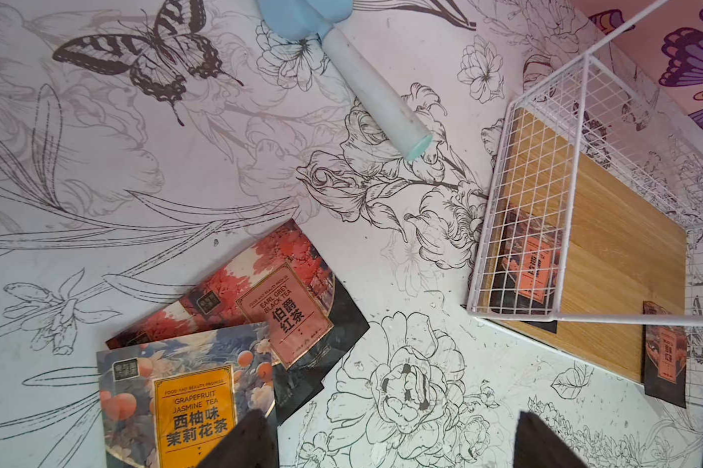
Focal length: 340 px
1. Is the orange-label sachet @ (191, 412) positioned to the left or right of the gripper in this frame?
Left.
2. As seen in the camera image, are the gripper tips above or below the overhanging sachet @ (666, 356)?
Below.
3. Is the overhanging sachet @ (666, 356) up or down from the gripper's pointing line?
Down.
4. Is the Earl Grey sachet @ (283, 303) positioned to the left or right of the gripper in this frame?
Left.
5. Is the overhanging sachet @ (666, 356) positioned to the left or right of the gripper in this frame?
Right.
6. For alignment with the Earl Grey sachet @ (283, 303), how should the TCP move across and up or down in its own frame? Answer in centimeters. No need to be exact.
Left by 7 centimeters, then down by 4 centimeters.
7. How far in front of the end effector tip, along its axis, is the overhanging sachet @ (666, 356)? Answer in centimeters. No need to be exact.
20 centimeters.
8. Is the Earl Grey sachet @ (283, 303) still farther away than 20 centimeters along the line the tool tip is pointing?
Nope.
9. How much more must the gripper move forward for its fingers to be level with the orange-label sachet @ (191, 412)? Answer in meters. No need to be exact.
0.06 meters.
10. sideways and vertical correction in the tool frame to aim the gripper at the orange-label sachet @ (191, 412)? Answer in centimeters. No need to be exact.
Left by 11 centimeters, then down by 7 centimeters.
